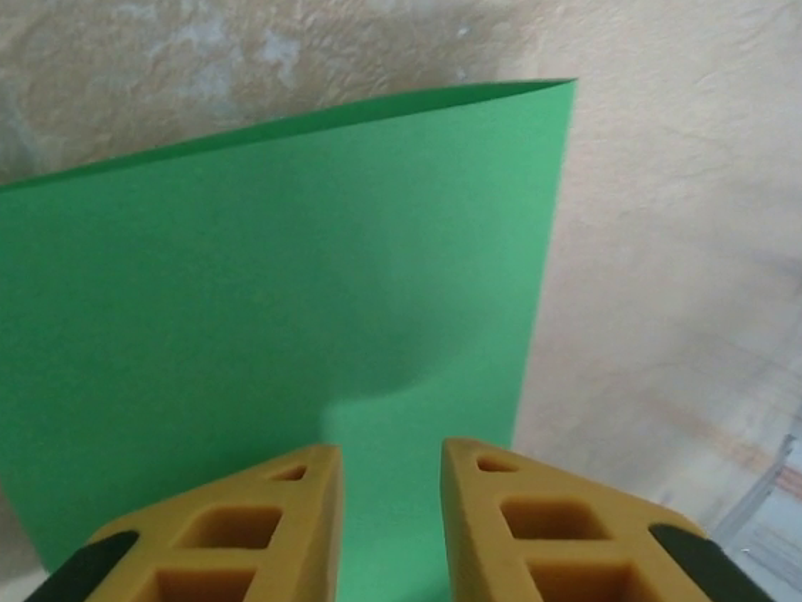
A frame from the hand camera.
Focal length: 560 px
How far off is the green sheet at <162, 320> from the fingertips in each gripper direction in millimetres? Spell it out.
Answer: left: thirty millimetres, up: thirty-three millimetres and back: eight millimetres
